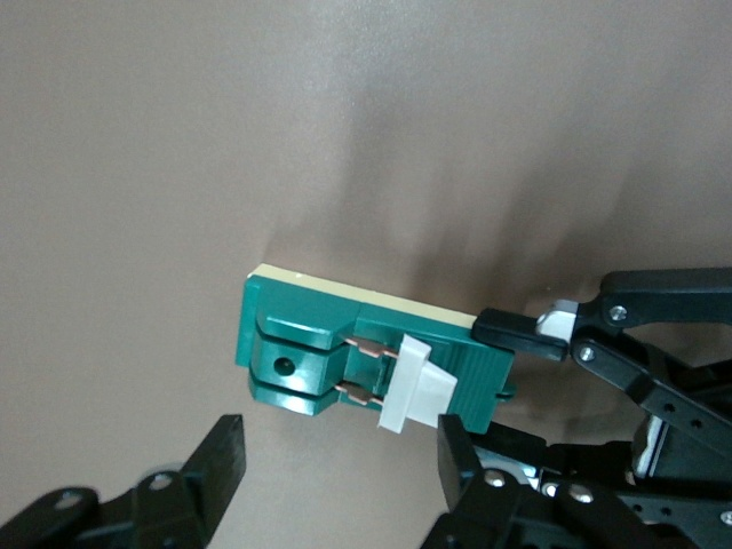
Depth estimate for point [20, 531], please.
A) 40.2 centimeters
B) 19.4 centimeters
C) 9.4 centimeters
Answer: C
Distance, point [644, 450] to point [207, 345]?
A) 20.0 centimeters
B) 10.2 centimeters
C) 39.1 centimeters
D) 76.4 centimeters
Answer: A
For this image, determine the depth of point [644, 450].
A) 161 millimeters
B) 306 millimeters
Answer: A
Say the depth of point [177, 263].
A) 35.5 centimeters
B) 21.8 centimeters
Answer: B
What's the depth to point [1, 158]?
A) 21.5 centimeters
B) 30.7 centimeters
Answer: A
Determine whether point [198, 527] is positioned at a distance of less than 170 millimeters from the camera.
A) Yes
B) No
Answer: A
